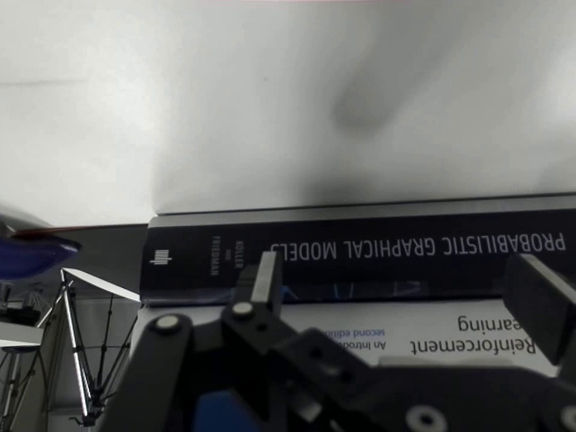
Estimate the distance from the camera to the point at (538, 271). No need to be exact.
135 millimeters
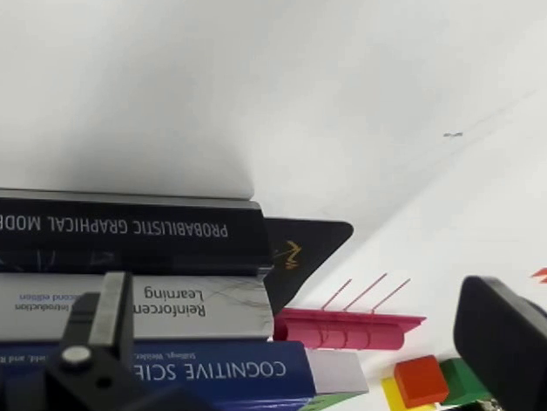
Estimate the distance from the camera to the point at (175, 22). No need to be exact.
258 millimeters
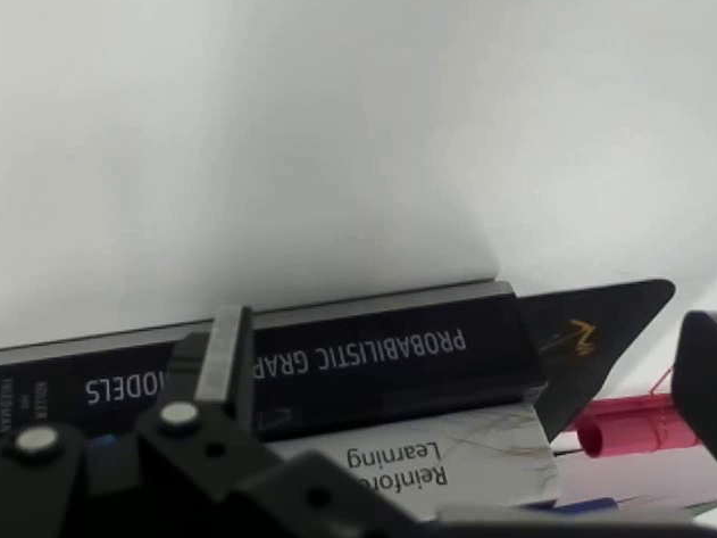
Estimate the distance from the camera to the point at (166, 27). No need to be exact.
187 millimeters
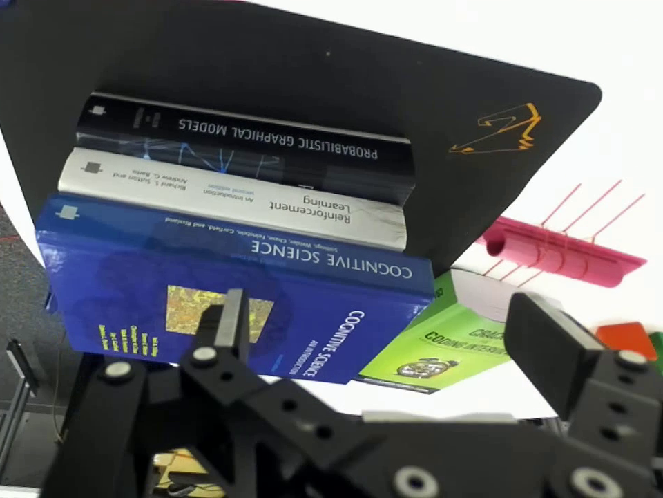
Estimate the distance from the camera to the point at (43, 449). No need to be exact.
3146 millimeters
